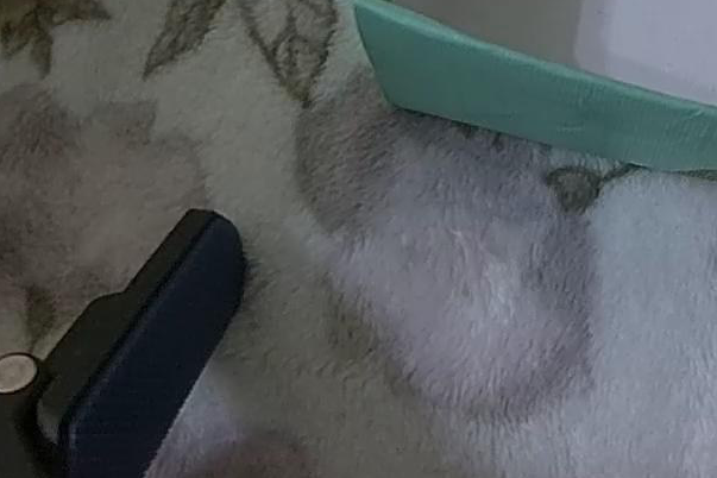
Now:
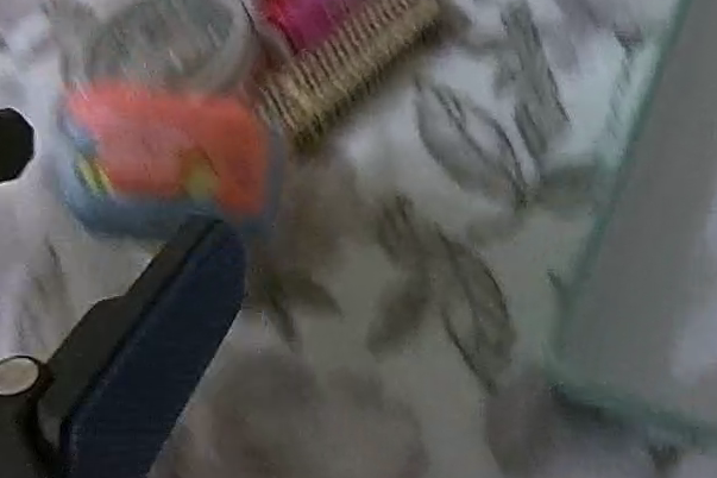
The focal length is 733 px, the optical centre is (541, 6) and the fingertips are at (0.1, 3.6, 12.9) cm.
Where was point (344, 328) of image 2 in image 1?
[114, 47]
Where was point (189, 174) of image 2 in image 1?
out of view
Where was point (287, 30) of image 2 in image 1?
out of view
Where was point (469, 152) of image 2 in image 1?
out of view
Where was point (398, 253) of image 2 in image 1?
out of view
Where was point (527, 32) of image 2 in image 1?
out of view
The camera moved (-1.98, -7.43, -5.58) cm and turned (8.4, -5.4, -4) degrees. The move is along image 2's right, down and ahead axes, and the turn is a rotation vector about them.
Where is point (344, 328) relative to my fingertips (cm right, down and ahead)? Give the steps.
Same point in image 1: (114, 47)
Lens distortion: too large to triangulate
Depth ≈ 20.1 cm
Right of the camera ≈ -6.0 cm
Down from the camera ≈ 9.8 cm
From the fingertips = (right, down, depth) - fingertips = (-6.0, 9.8, 20.1) - (0.1, 3.6, 12.9) = (-6.1, 6.2, 7.2) cm
Is that point where the fingertips would close? no
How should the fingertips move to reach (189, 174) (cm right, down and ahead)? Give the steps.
Same point in image 1: out of view, so can't triangulate
Depth ≈ 18.8 cm
Right of the camera ≈ -10.1 cm
Down from the camera ≈ 4.8 cm
From the fingertips = (right, down, depth) - fingertips = (-10.1, 4.8, 18.8) - (0.1, 3.6, 12.9) = (-10.2, 1.2, 5.9) cm
Is that point where the fingertips would close? no
